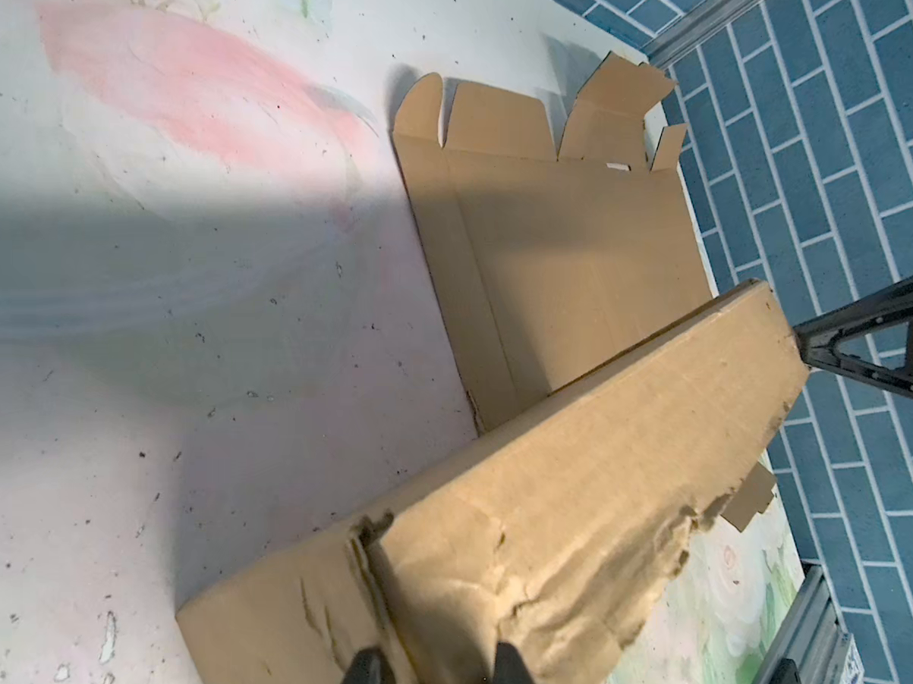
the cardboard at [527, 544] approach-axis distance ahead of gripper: 0.023 meters
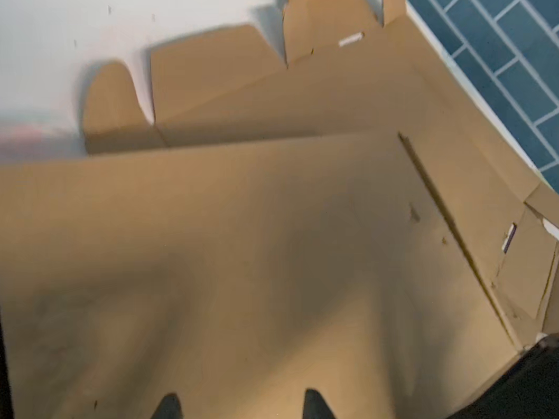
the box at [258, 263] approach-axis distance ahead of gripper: 0.082 meters
